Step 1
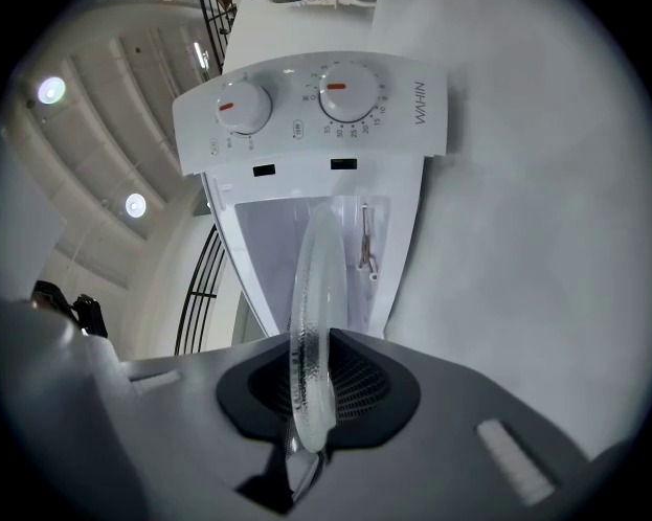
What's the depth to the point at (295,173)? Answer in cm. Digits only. 14.0
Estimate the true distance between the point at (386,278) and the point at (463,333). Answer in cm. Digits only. 11.6
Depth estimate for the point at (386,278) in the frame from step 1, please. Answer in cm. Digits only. 21.0
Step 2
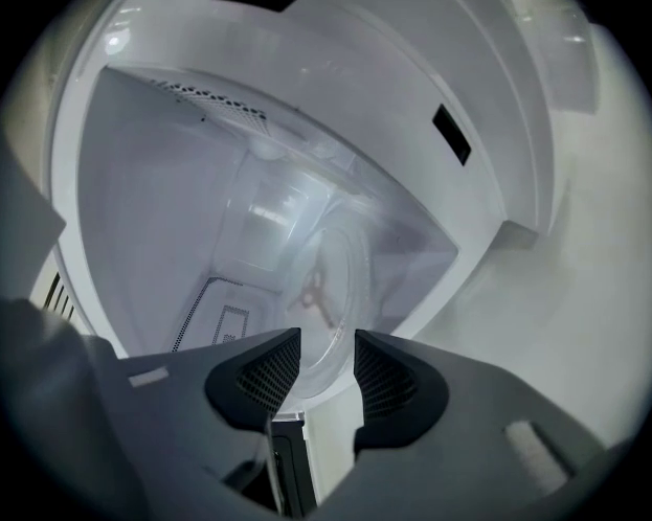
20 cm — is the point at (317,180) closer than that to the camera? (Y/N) N
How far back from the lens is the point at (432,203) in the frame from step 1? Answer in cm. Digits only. 15.7
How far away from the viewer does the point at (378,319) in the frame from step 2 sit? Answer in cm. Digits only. 11.4
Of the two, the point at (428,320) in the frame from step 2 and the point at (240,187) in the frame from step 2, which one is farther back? point at (240,187) in the frame from step 2
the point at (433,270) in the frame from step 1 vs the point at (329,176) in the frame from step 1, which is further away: point at (433,270) in the frame from step 1
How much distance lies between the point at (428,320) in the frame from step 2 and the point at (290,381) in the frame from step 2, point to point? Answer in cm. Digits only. 10.5
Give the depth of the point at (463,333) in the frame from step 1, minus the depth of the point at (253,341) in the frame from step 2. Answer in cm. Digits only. 3.6
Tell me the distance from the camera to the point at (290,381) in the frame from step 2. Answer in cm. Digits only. 8.5
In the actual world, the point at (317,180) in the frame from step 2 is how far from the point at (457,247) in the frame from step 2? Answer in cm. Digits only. 27.3
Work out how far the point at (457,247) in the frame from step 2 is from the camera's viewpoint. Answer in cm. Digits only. 7.2
